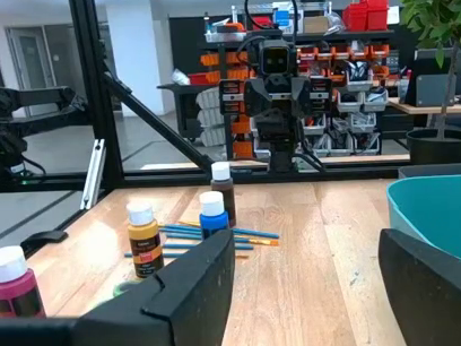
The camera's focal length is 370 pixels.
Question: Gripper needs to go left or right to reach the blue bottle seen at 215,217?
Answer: Left.

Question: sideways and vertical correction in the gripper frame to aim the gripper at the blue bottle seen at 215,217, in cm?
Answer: Left: 7.4 cm, down: 13.1 cm.

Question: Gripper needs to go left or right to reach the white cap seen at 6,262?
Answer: Left.

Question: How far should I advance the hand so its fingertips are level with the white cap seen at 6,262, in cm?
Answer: 12.4 cm.

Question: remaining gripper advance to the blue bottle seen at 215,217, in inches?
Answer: 11.2 in.

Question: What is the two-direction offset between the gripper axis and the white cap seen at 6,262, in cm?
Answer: Left: 19.7 cm, down: 8.9 cm.

